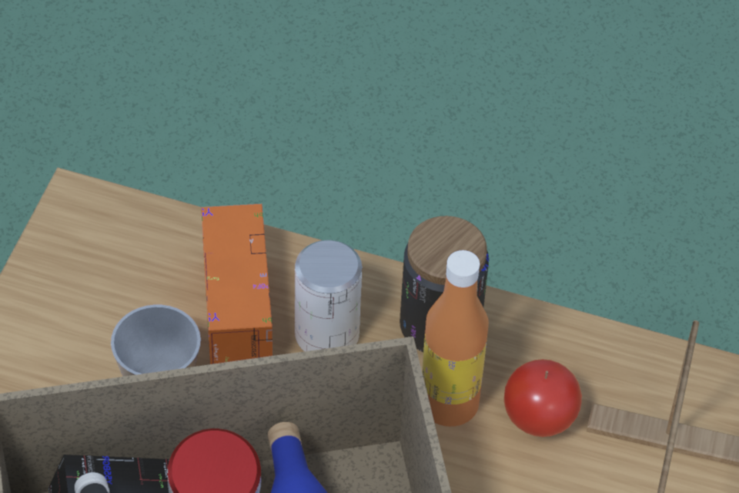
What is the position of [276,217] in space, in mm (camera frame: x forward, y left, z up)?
(3420, 143, 44)

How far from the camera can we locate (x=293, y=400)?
2116mm

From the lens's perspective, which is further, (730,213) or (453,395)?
(730,213)

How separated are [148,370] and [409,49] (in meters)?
1.488

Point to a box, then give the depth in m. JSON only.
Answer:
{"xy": [236, 283], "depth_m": 2.216}

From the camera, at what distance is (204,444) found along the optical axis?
2.030m

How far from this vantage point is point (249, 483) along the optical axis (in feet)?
6.610

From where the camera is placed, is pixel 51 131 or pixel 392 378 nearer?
pixel 392 378

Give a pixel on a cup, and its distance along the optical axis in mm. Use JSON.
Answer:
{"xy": [155, 340], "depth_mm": 2238}

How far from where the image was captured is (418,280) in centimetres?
218.9

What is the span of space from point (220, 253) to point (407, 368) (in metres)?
0.261

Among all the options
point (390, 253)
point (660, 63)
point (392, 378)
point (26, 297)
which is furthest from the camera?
point (660, 63)

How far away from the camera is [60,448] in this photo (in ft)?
6.914

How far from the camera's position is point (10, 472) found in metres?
2.124

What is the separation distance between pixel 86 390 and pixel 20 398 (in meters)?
0.060

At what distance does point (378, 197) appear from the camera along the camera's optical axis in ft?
11.316

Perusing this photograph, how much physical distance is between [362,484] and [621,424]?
0.268m

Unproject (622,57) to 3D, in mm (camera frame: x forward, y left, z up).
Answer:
(3643, -414, 310)

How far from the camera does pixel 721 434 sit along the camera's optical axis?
7.266ft
